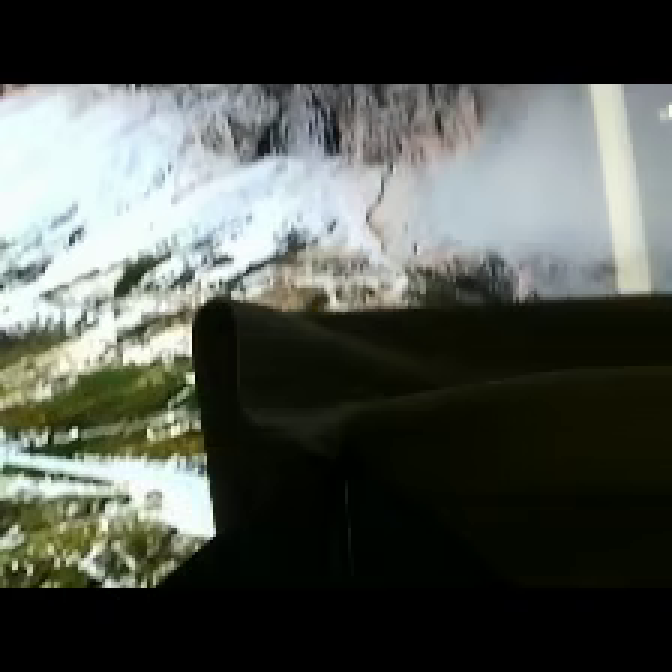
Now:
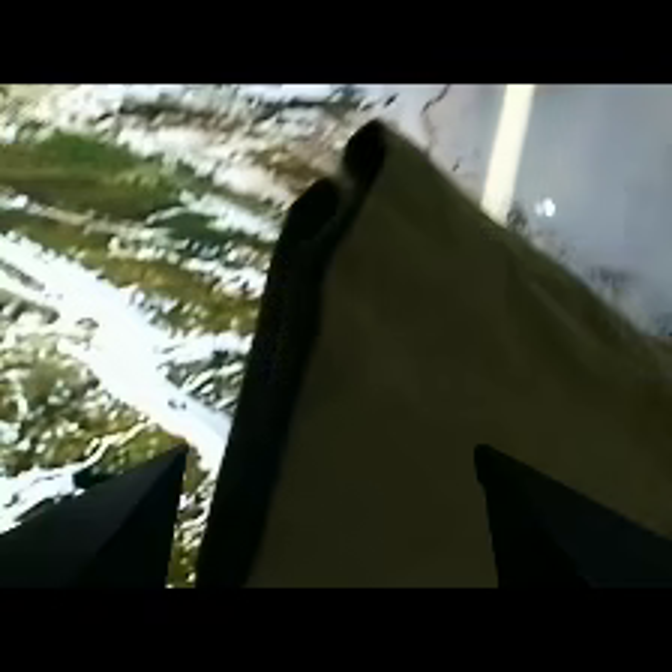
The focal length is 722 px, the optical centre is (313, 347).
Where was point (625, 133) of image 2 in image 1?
[583, 140]
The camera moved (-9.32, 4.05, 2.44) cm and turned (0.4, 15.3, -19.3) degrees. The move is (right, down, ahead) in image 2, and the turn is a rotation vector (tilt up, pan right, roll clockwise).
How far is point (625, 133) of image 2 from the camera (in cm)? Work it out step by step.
Match in image 1: (583, 140)
Lens distortion: small
Corrected for the turn = (583, 140) rotated by (-0.4, -15.3, 19.3) degrees = (429, 222)
Shift in x = 429 − 625 = -196 px
Pixels from centre = 429 − 313 = 116 px
Depth = (focal length × move right − pixels from centre × move ahead) / shift = (722 × (-9.32) − 116 × 2.44) / (-196) = (-6729.04 − 283.04) / (-196) = -7012.08 / (-196) = 35.8 cm
